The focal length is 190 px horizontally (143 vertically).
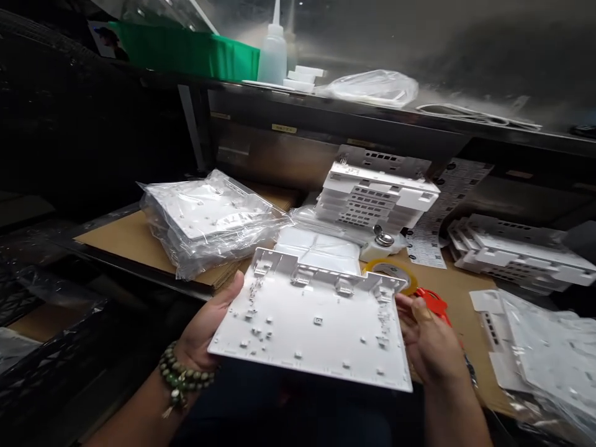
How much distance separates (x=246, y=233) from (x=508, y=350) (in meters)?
0.541

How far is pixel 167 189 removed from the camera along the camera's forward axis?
39.7 cm

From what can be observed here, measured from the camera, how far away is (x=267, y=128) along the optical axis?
63.8 cm

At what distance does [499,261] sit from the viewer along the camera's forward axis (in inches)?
18.97

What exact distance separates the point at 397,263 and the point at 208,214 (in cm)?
44.1

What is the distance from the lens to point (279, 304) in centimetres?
25.2

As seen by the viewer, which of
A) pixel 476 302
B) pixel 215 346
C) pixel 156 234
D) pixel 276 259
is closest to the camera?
pixel 215 346

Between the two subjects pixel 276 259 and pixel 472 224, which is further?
pixel 472 224

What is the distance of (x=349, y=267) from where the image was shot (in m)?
0.467

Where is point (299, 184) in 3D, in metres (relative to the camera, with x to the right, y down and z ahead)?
(0.003, -0.202, 0.773)

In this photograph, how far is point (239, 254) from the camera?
1.259 ft

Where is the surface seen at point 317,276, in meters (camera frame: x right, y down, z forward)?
(0.029, 0.106, 0.294)

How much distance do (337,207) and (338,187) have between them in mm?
81

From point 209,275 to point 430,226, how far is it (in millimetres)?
641

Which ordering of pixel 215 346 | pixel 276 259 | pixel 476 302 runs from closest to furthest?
pixel 215 346 < pixel 276 259 < pixel 476 302

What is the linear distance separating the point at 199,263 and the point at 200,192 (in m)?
0.196

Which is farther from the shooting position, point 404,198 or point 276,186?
point 276,186

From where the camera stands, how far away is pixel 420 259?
1.820 ft

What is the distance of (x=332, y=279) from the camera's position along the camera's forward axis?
296 mm

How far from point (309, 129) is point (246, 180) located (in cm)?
34.0

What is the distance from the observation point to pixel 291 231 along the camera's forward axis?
55.4 centimetres

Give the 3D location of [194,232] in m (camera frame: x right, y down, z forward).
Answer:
(-0.163, 0.020, 0.302)

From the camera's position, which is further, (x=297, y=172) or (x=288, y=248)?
(x=297, y=172)
